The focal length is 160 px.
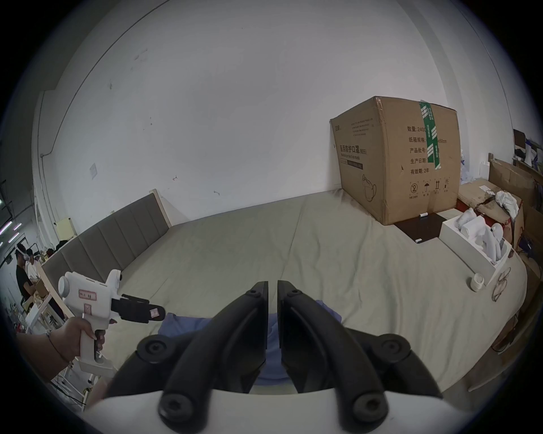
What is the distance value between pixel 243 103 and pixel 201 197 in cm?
79.0

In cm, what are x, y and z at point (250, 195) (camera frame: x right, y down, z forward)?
(-15.2, -16.3, 118.4)

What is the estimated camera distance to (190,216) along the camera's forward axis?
1.294 meters

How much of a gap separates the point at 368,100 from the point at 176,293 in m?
0.995

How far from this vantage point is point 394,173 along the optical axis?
1.525 feet

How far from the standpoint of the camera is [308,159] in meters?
1.049

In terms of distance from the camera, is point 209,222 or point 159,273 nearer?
point 159,273

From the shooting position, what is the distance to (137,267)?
0.714 meters

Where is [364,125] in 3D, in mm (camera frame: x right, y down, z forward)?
(384, -379, 519)

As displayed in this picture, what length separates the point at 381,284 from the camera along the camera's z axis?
0.325 m

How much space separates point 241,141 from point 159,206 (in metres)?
0.926

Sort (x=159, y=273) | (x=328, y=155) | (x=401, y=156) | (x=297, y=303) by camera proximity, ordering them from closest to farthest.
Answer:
(x=297, y=303)
(x=401, y=156)
(x=159, y=273)
(x=328, y=155)

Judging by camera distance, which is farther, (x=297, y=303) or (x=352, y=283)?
(x=352, y=283)

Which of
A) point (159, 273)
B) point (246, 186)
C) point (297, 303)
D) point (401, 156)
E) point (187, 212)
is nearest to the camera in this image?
point (297, 303)

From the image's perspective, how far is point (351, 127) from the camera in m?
0.653

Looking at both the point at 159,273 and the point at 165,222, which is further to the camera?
the point at 165,222

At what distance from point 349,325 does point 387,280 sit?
16.3cm

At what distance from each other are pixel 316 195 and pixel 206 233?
757 millimetres

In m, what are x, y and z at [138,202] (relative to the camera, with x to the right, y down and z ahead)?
(-1.049, -0.119, 0.981)

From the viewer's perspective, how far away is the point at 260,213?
3.304 ft

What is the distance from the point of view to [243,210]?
45.05 inches

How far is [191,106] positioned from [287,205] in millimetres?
1039

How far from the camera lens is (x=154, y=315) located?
0.228m
